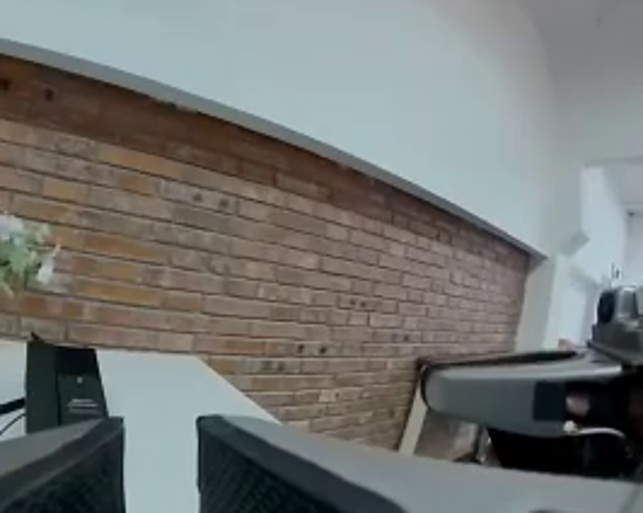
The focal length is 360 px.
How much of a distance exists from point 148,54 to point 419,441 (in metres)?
2.035

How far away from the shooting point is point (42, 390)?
391 millimetres

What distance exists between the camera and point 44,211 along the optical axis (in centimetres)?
68.4

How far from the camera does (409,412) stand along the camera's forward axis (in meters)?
1.810

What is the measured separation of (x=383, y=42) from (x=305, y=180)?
602mm

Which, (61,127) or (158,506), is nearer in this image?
(158,506)

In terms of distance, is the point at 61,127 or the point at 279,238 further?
the point at 279,238

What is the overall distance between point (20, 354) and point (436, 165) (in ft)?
5.102

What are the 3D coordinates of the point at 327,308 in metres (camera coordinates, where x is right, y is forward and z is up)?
(0.025, 1.357, -0.184)

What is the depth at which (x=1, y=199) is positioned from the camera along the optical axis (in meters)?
0.607

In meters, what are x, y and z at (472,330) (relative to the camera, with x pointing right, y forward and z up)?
(0.872, 2.208, -0.410)

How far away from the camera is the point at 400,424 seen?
1809 millimetres

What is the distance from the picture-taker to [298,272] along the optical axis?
4.094 feet

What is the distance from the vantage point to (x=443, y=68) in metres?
1.588

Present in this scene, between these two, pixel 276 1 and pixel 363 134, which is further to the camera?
pixel 363 134

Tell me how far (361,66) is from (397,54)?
0.799 feet

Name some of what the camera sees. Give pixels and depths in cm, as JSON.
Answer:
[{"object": "telephone", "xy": [66, 385], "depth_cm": 42.8}]

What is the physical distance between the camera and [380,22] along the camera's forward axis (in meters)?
1.294
